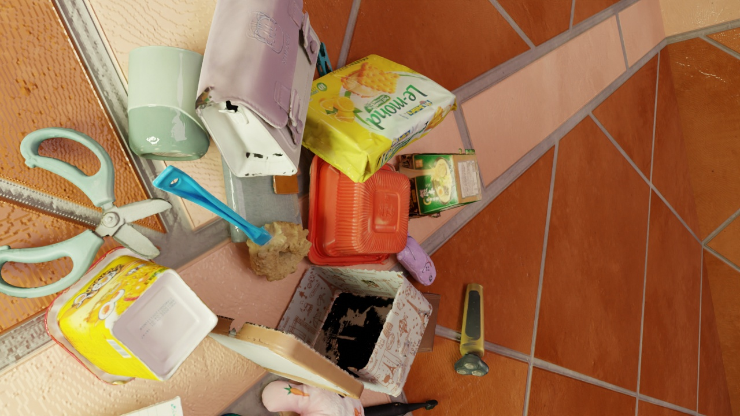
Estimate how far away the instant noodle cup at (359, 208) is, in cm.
77.5
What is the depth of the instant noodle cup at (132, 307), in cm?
51.1
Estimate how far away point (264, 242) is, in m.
0.57
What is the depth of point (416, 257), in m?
0.86
